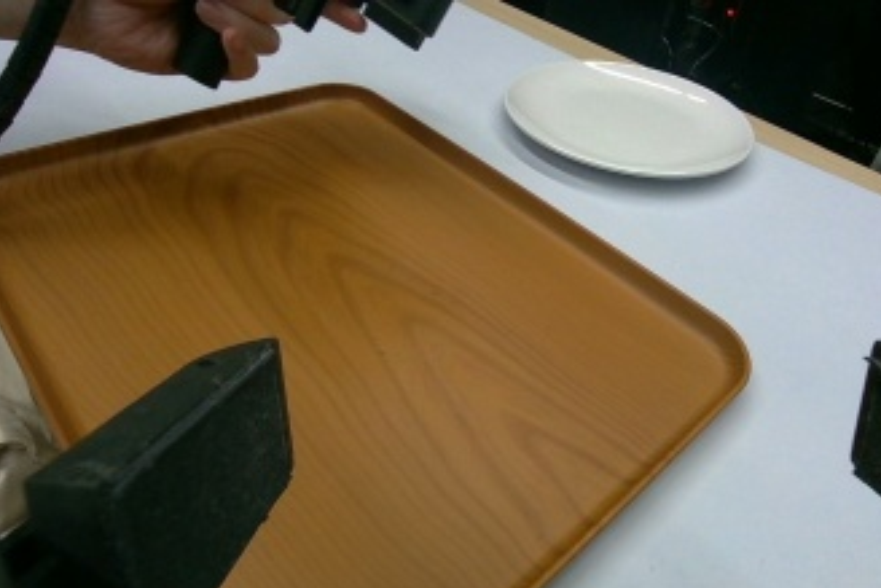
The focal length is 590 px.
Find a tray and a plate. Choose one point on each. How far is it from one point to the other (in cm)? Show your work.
Tray: pixel (506, 371), depth: about 27.4 cm
Plate: pixel (619, 114), depth: about 49.3 cm
Offset across the image: about 21.9 cm
Depth offset = 49.3 - 27.4 = 21.9 cm
Total distance = sqrt(offset across the image^2 + depth offset^2) = sqrt(21.9^2 + 21.9^2) = 31.0 cm
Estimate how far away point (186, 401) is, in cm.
6.7
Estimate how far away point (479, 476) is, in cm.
23.4
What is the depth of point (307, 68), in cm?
49.7
